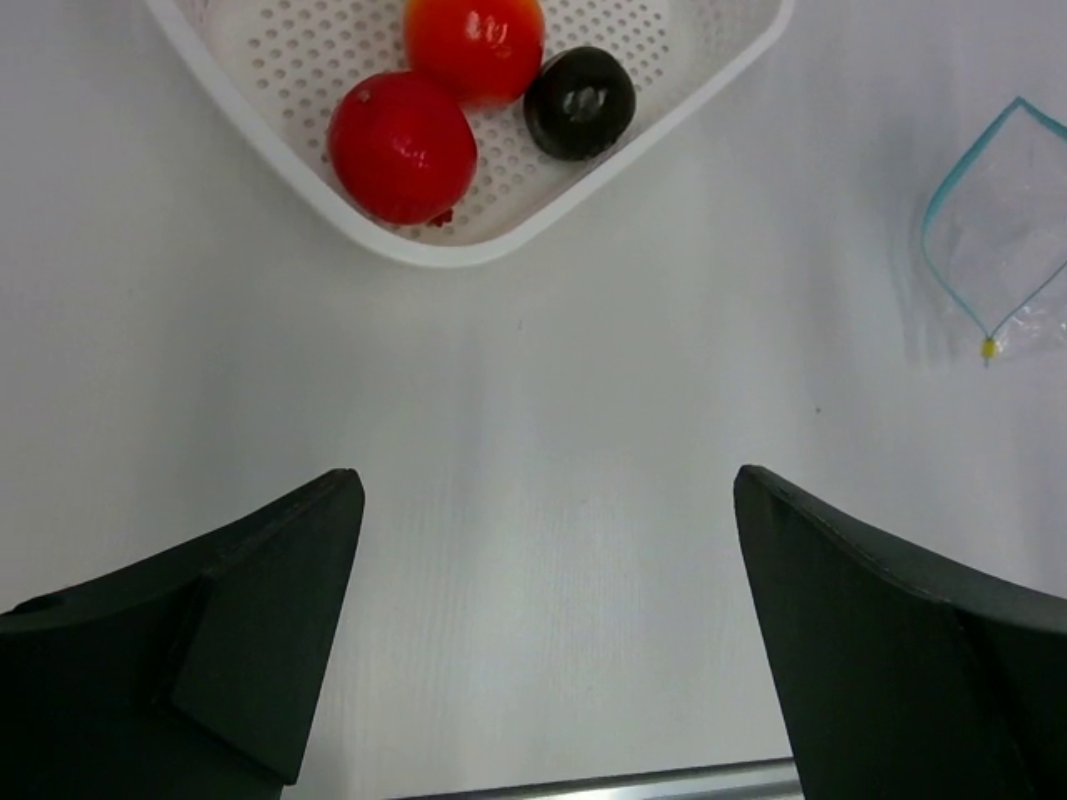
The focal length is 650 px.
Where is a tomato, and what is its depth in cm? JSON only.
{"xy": [479, 49], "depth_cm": 34.4}
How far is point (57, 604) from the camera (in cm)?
7.4
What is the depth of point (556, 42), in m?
0.43
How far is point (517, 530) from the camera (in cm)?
39.1
